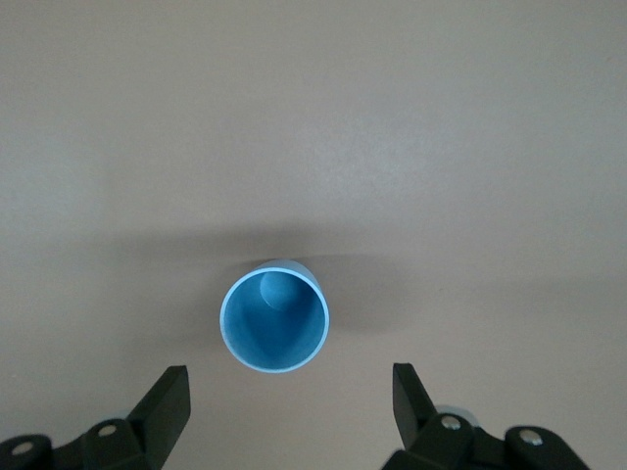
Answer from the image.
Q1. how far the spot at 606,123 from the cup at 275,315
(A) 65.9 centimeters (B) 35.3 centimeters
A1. (B)

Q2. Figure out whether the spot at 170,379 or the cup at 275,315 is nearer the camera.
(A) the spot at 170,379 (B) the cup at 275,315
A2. (A)

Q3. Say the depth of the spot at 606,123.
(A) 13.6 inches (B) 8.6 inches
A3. (A)

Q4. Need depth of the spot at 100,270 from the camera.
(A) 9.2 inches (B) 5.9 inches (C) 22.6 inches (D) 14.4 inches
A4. (D)

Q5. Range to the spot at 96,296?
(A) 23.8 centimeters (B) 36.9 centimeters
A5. (B)

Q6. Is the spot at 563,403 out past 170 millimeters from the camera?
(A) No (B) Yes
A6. (B)

